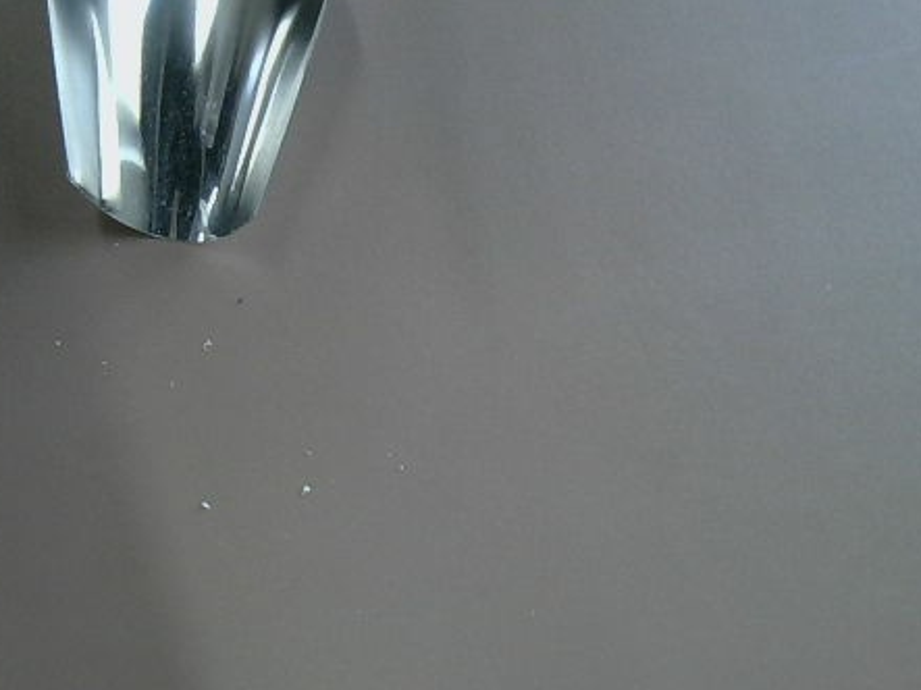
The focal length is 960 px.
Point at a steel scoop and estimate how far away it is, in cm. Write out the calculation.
Position in the image: (183, 73)
Opposite edges: (57, 85), (302, 85)
Size in the image = 302 - 57 = 245 px
Actual size: about 8.3 cm
Depth = focal length * actual size / size in the image = 960 * 8.3 / 245 = 32.5 cm
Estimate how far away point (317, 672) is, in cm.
38.0
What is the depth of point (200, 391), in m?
0.37
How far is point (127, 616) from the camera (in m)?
0.37
